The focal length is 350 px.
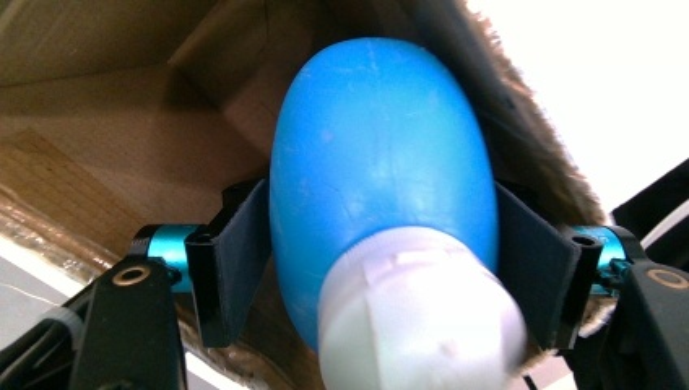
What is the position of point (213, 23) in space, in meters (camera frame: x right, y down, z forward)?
(-0.077, -0.101, 0.206)

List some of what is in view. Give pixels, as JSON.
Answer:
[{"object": "blue egg-shaped bottle", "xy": [382, 163]}]

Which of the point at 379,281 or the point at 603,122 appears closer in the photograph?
the point at 379,281

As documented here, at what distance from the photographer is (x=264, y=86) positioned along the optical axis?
22.2cm

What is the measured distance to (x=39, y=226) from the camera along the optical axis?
0.07 meters

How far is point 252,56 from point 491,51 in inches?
7.07

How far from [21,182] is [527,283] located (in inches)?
4.39

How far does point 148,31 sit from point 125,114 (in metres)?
0.04

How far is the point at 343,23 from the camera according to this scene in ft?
0.69

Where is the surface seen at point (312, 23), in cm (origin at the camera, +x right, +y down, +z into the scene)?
(-1.9, -10.3, 21.0)

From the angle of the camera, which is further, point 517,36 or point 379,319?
point 517,36

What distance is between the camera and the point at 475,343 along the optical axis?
4.2cm

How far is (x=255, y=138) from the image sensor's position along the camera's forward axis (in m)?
0.23

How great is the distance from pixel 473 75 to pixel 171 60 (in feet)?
0.65

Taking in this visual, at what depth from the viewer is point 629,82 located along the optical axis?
24.4 centimetres

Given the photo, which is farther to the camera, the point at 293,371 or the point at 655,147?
the point at 655,147

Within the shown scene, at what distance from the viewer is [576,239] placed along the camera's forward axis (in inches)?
2.58

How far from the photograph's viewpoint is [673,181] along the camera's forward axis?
37.2cm
